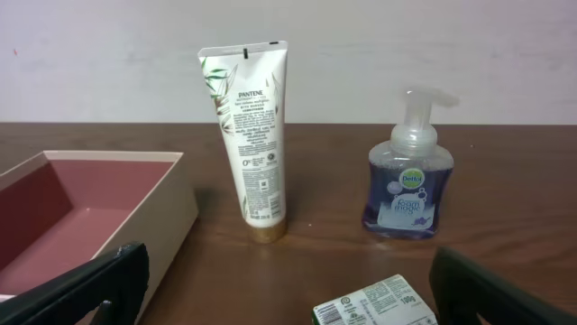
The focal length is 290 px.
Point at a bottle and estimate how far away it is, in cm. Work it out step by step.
Location: (409, 162)
Edges: (369, 159), (452, 167)
Size in the image = sqrt((452 - 369)**2 + (167 - 159)**2) = 83 px
Physical size ~ 7.8 cm
Depth = focal length * physical size / size in the image = 290 * 7.8 / 83 = 27.3 cm
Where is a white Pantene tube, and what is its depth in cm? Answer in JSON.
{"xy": [243, 68], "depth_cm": 25.0}
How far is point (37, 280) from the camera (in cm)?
30.3
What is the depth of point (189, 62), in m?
0.583
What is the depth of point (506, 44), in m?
0.485
